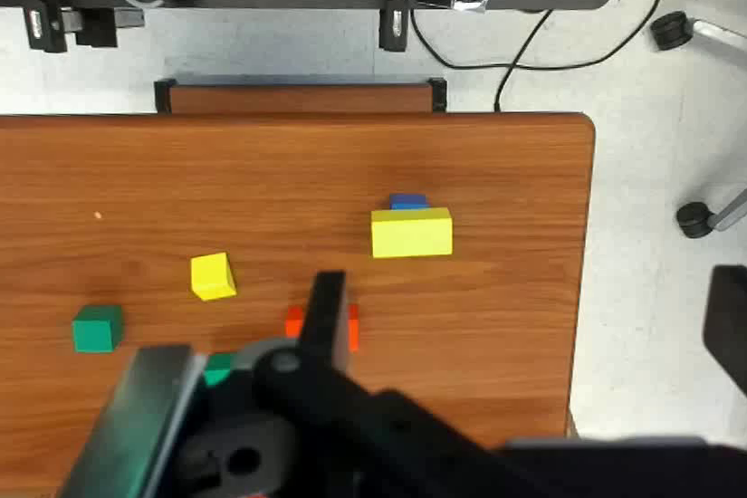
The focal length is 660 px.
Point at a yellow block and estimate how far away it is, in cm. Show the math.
Location: (407, 230)
Edges: (371, 234), (452, 231)
Span in pixels = sqrt((452 - 371)^2 + (234 - 231)^2) = 81 px
Real span ≈ 5.9 cm
Depth = focal length * real span / span in pixels = 660 * 5.9 / 81 = 48.1 cm
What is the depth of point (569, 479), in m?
0.089
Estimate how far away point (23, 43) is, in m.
1.220
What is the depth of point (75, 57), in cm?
123.0
